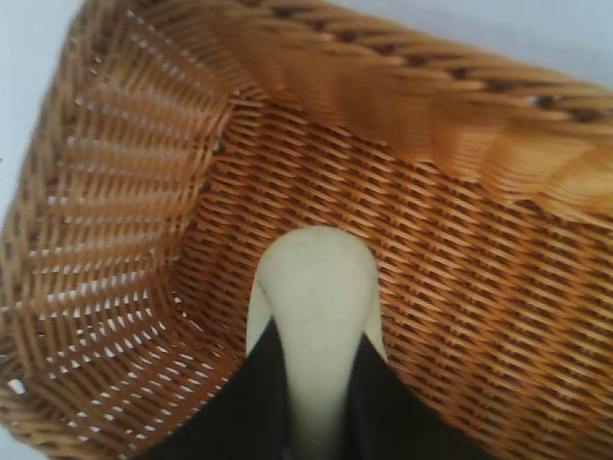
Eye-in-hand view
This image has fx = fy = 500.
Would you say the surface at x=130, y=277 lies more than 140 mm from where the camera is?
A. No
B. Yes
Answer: B. Yes
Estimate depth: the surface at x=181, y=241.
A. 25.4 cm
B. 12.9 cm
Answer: A. 25.4 cm
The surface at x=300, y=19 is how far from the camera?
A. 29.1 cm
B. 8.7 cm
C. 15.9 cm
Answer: C. 15.9 cm
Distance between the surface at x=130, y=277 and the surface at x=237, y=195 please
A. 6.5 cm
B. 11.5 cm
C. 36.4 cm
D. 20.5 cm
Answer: A. 6.5 cm
